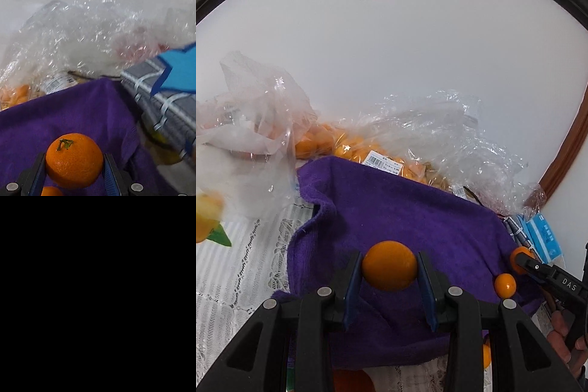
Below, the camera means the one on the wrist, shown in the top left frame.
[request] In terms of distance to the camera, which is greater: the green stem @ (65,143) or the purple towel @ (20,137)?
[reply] The more distant is the purple towel.
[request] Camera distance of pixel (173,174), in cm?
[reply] The camera is 12.6 cm from pixel (173,174).
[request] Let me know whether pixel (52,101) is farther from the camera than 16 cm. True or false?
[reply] true
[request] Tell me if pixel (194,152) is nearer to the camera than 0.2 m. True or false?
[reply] true
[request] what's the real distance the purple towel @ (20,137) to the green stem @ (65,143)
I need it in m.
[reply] 0.157 m or so.
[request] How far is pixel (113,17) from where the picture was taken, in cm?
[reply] Depth: 28.6 cm.
